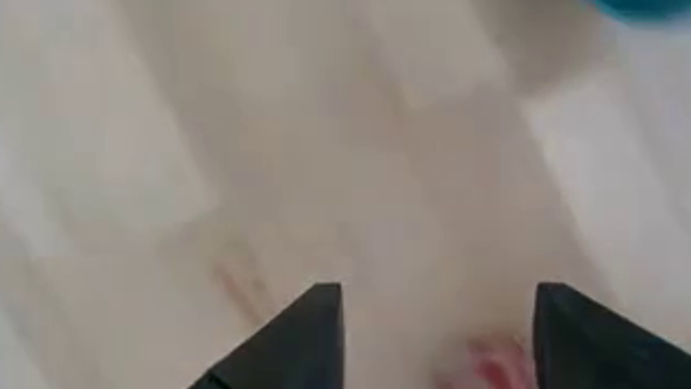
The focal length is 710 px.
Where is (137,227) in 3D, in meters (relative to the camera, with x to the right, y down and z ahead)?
(-0.095, 0.015, 0.332)

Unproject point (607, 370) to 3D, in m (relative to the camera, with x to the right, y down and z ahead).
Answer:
(0.030, 0.020, 0.078)

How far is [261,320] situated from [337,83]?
0.117m

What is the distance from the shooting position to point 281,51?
30.9 centimetres

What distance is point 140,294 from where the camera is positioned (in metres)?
0.339

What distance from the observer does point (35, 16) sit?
0.315 metres

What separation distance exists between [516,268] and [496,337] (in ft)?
0.116

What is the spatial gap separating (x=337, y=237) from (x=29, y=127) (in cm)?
14.8

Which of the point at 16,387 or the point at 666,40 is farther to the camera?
the point at 16,387

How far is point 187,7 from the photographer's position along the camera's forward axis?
308 millimetres

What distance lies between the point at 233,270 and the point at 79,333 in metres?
0.083

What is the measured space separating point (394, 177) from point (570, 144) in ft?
0.260

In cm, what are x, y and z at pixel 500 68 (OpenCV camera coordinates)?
(6.8, -5.5, 30.2)

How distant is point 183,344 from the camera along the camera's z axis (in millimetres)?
343

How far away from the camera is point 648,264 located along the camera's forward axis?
0.316m

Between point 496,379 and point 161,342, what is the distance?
0.528 feet

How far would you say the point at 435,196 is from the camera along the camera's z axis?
0.317 metres

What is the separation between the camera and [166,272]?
1.101ft

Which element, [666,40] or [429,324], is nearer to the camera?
[666,40]

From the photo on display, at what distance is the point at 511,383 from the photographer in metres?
0.273
